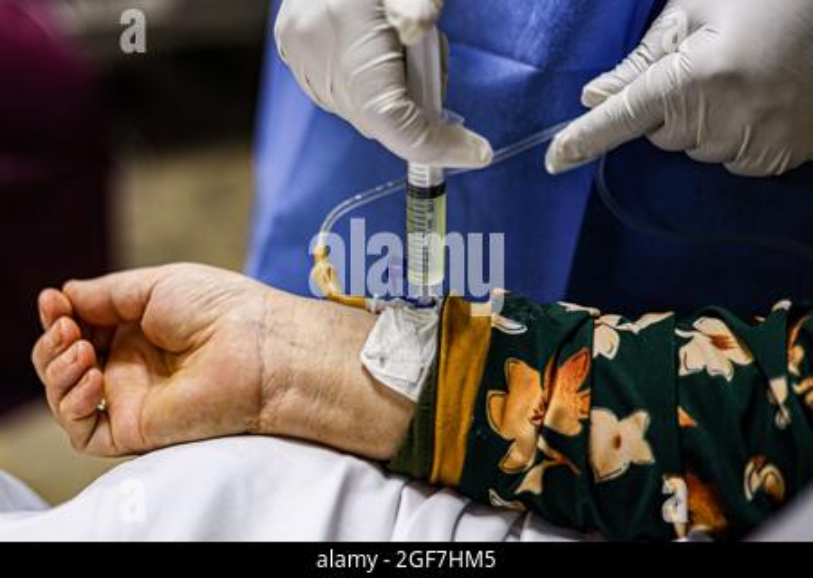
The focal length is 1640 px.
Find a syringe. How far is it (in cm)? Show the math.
Position in the image: (425, 179)
Opposite edges: (425, 298), (429, 31)
Span in pixels = √((429 − 425)² + (298 − 31)²) = 267 px
True span ≈ 13.2 cm
Distance from the camera = focal length × true span ÷ span in pixels = 1640 × 13.2 ÷ 267 = 81.1 cm
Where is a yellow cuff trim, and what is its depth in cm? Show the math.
Position in the image: (457, 385)
Opposite edges: (445, 484), (467, 304)
Span in pixels = √((467 − 445)² + (484 − 304)²) = 181 px
True span ≈ 8.7 cm
Distance from the camera = focal length × true span ÷ span in pixels = 1640 × 8.7 ÷ 181 = 78.8 cm
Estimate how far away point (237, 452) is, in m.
0.782
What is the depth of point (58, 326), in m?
0.836
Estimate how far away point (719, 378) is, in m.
0.758
